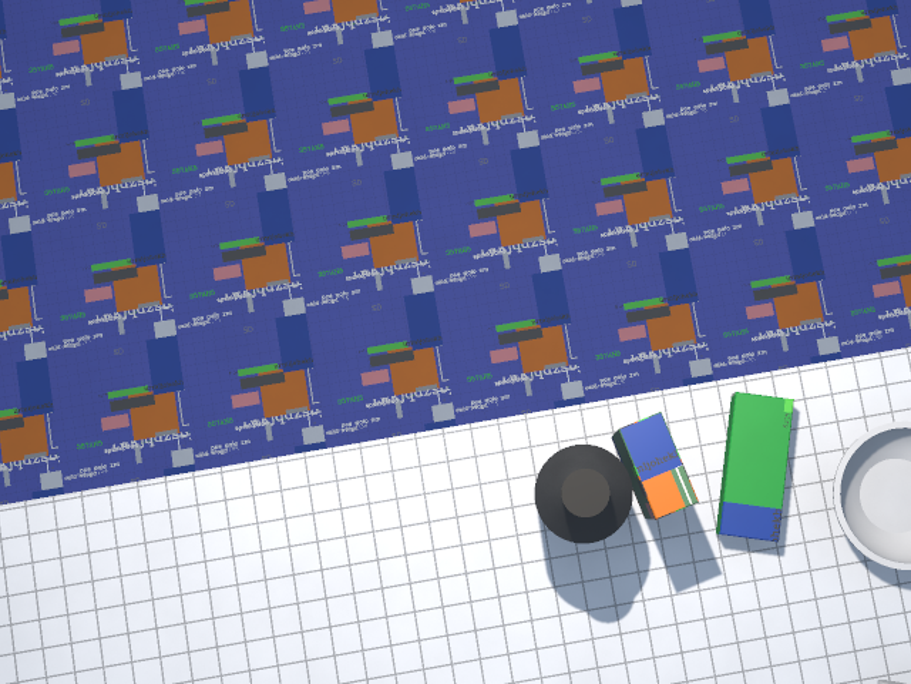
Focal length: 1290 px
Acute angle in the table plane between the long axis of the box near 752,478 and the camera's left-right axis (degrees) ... 82
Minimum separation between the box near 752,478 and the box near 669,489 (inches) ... 1.0
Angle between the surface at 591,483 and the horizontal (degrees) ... 0
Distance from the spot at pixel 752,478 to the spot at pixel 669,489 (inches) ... 4.0
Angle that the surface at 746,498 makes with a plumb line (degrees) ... 90
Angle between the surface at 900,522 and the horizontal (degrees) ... 0
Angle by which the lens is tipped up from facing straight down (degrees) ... 8
